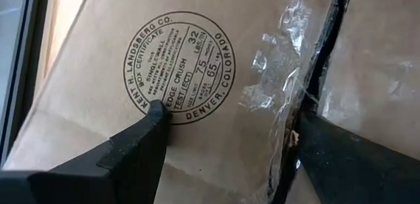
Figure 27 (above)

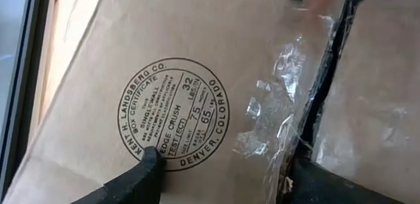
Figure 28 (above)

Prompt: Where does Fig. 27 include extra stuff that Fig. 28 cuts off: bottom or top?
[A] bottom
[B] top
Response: [A] bottom

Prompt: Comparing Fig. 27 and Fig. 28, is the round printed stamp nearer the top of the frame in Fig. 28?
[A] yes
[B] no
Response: [B] no

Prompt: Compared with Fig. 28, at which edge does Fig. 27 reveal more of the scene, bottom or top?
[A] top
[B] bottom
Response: [B] bottom

